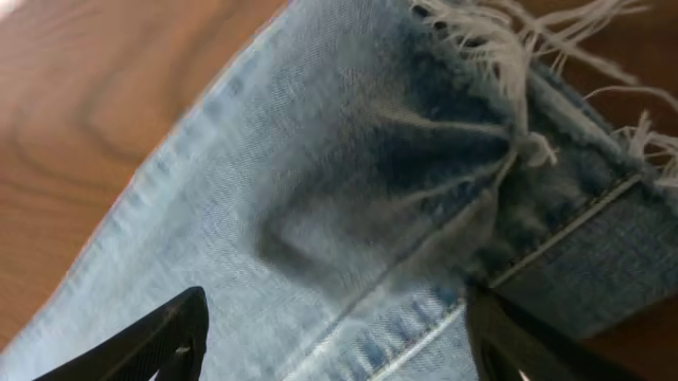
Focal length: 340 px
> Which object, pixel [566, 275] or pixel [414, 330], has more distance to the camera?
pixel [414, 330]
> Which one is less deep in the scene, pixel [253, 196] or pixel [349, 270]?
pixel [349, 270]
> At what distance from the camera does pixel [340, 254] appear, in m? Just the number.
0.115
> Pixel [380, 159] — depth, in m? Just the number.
0.107
